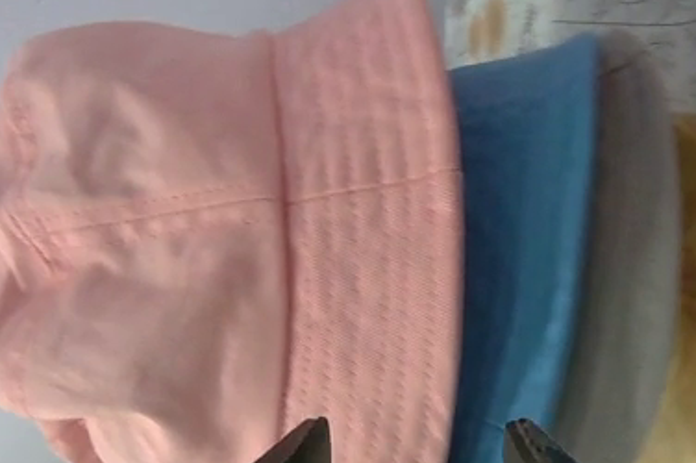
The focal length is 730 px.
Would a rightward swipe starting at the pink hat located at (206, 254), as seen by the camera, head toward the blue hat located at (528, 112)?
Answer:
yes
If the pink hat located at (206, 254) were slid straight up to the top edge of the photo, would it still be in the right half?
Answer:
no
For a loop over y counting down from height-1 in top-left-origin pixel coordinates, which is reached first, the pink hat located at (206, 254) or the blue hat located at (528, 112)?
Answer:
the pink hat
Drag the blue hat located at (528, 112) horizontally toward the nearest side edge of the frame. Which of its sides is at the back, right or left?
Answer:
left
